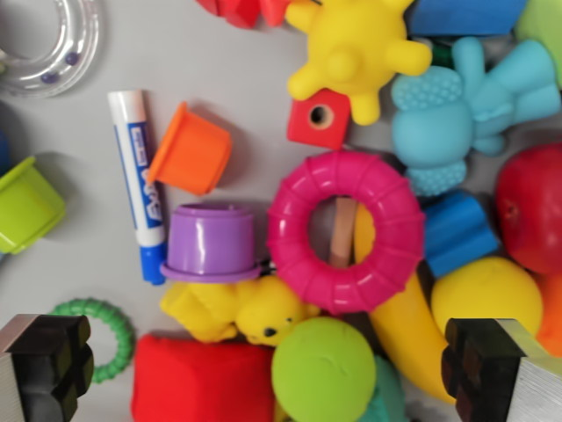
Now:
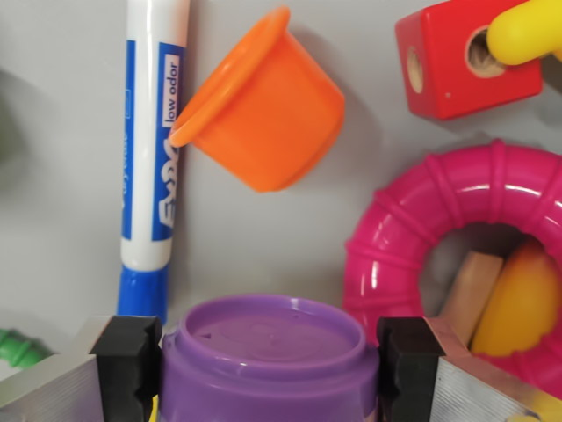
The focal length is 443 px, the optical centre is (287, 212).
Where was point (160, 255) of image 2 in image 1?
[157, 236]
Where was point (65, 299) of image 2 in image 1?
[112, 272]
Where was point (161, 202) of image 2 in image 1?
[148, 206]
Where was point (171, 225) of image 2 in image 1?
[159, 218]
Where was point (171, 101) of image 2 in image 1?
[140, 151]
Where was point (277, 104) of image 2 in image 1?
[190, 146]
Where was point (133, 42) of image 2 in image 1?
[115, 125]
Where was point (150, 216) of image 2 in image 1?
[144, 215]
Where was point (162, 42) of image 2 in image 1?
[129, 123]
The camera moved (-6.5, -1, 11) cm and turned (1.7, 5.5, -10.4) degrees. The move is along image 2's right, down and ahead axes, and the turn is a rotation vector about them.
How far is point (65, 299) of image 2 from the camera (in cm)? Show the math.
In image 1: (112, 272)
Lens distortion: small
With the camera's turn undone = (112, 272) rotated by (-1.7, -5.5, 10.4) degrees = (50, 250)
Parallax in y = 250 - 299 = -49 px
Pixels from centre = 250 - 212 = 38 px
Depth = (focal length * move down - pixels from centre * move ahead) / parallax = (443 * (-1) - 38 * 11) / (-49) = (-443 - 418) / (-49) = -861 / (-49) = 17.6 cm
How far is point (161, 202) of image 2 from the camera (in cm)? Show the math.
In image 1: (148, 206)
Lens distortion: small
With the camera's turn undone = (148, 206) rotated by (-1.7, -5.5, 10.4) degrees = (102, 189)
Parallax in x = 102 - 161 = -59 px
Pixels from centre = 102 - 287 = -185 px
Depth = (focal length * move right - pixels from centre * move ahead) / parallax = (443 * (-6.5) - (-185) * 11) / (-59) = (-2879.5 - (-2035)) / (-59) = -844.5 / (-59) = 14.3 cm
